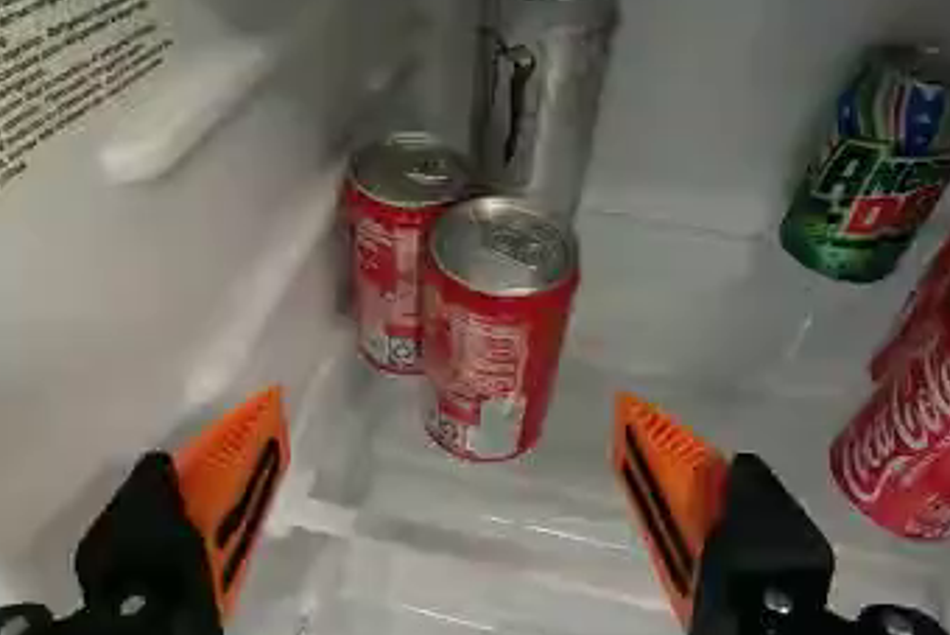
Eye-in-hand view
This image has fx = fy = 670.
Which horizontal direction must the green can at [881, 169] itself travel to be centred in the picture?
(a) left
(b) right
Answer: (a) left
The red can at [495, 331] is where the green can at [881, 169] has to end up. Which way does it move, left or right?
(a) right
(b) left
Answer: (b) left
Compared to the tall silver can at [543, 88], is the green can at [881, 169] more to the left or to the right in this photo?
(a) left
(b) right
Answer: (b) right
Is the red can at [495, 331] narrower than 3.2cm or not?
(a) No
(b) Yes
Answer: (a) No
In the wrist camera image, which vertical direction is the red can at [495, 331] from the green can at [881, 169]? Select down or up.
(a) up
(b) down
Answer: (b) down
